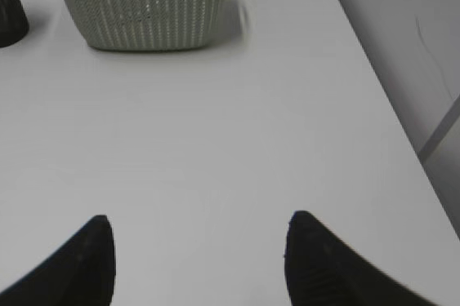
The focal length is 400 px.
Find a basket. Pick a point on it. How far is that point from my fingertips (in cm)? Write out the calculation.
Where the fingertips would meet: pixel (202, 246), depth ~ 12.1 cm
Basket: pixel (118, 15), depth ~ 45.1 cm
Ahead = object depth - fingertip depth = 45.1 - 12.1 = 33.0 cm
Right of the fingertips ~ -9.7 cm
Down from the fingertips ~ -18.9 cm
Distance = sqrt(ahead**2 + right**2 + down**2) = sqrt(33.0**2 + (-9.7)**2 + (-18.9)**2) = 39.2 cm
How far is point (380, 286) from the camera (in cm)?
8.1
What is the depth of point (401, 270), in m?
0.332
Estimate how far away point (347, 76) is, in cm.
47.0
